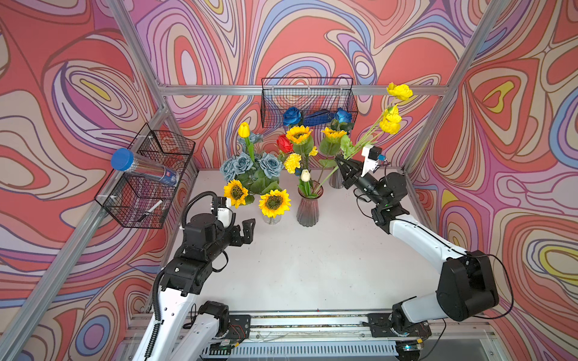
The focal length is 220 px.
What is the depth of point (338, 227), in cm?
99.6
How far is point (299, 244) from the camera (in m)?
0.941
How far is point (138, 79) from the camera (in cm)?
81.5
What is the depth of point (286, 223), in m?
1.005
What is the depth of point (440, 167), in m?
0.991
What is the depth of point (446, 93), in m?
0.914
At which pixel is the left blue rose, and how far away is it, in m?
(291, 116), 0.755 m
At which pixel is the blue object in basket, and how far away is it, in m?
(323, 116), 0.917 m
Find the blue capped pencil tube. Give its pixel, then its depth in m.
(127, 160), 0.624 m
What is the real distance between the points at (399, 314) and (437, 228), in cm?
53.5
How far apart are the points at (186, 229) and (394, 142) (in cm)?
106.8
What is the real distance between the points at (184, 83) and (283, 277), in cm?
87.6
